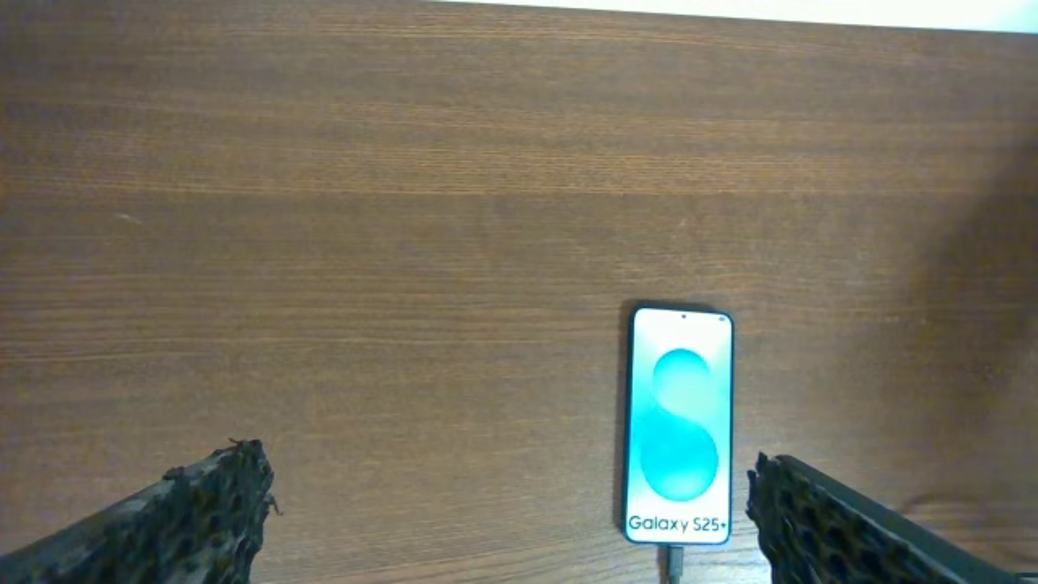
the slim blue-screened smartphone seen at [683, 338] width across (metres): 0.07
